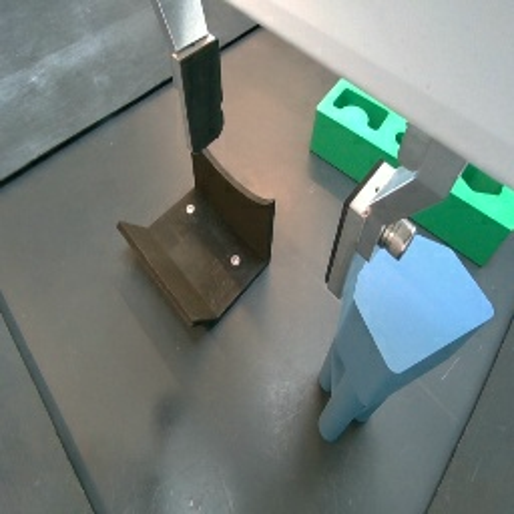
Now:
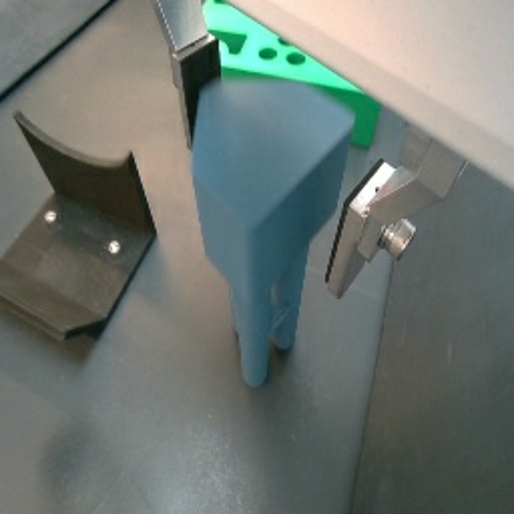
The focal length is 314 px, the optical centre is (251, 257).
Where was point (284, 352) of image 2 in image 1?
[358, 424]
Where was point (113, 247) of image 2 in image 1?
[235, 260]
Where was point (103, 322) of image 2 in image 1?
[215, 320]
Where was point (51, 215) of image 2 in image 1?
[190, 207]
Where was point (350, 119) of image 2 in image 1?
[489, 310]
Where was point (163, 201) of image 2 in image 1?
[280, 234]
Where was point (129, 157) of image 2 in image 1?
[273, 202]
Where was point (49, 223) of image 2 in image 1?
[187, 214]
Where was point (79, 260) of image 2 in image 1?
[205, 256]
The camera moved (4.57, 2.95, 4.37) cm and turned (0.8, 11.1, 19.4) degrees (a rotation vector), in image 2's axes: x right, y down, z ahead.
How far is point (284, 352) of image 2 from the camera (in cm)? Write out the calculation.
Same point in image 1: (358, 424)
Lens distortion: small, but non-square pixels can throw off triangulation
Depth by eye ≈ 24.2 cm
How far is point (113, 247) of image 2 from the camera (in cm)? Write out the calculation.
Same point in image 1: (235, 260)
Lens distortion: small
Corrected for the turn = (235, 260) rotated by (-0.8, -11.1, -19.4) degrees = (177, 280)
Disparity in x = 177 − 113 = 64 px
Pixels from centre = 177 − 251 = -74 px
Depth = (focal length × move right − pixels from centre × move ahead) / disparity = (314 × 4.57 − (-74) × 4.37) / 64 = (1434.98 − (-323.38)) / 64 = 1758.36 / 64 = 27.5 cm
